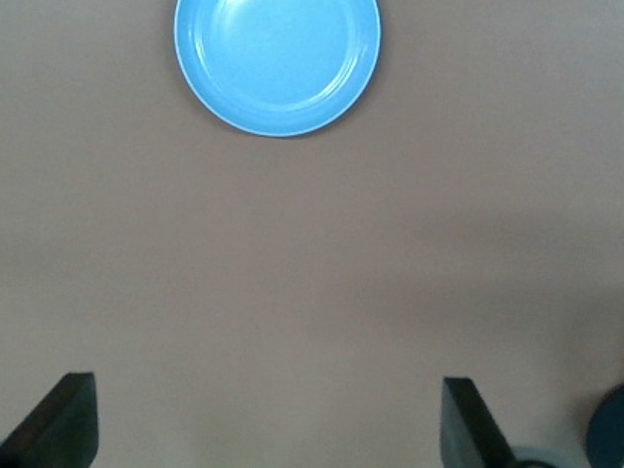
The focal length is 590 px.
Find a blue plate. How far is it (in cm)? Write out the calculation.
Location: (277, 18)
Edges: (175, 31), (380, 31)
Span in pixels = 380 − 175 = 205 px
Real span ≈ 19.9 cm
Distance from the camera = focal length × real span / span in pixels = 590 × 19.9 / 205 = 57.3 cm
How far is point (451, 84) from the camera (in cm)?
59.8
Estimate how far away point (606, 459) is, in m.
0.63
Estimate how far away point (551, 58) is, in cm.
59.3
